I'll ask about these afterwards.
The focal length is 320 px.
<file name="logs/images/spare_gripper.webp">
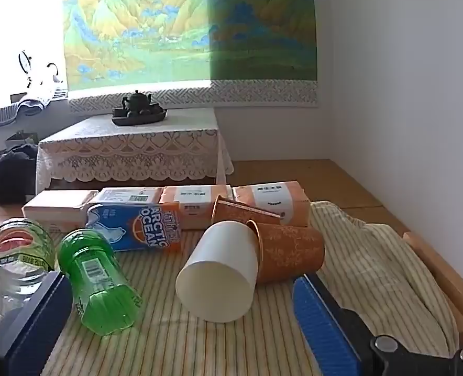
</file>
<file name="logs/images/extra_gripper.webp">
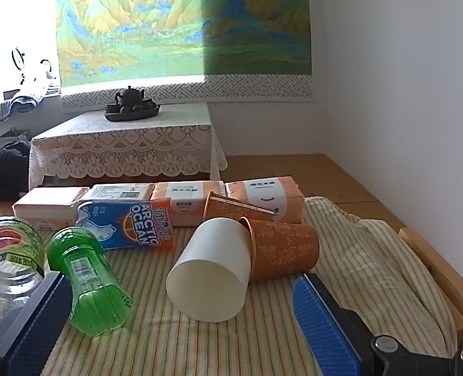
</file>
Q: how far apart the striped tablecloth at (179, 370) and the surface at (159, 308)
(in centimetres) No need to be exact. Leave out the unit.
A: 8
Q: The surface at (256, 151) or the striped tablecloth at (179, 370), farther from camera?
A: surface at (256, 151)
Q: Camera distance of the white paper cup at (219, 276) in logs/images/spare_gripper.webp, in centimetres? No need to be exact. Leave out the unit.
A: 28
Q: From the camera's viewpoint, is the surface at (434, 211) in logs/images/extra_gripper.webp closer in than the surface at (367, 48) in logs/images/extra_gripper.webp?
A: yes
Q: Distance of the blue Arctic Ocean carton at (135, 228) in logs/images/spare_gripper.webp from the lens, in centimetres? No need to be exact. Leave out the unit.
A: 39
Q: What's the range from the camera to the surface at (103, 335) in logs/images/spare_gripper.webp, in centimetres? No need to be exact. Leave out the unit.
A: 27
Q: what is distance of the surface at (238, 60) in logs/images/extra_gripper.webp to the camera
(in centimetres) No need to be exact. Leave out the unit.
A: 168
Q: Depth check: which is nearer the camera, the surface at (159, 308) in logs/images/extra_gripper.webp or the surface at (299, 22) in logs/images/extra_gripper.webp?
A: surface at (159, 308) in logs/images/extra_gripper.webp
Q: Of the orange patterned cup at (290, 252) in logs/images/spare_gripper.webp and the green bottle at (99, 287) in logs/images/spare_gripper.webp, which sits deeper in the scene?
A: orange patterned cup
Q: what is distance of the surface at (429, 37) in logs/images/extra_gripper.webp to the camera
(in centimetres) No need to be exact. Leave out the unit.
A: 83
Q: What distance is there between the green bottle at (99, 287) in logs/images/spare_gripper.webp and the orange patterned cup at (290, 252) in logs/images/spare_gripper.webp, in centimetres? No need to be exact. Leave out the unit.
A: 20
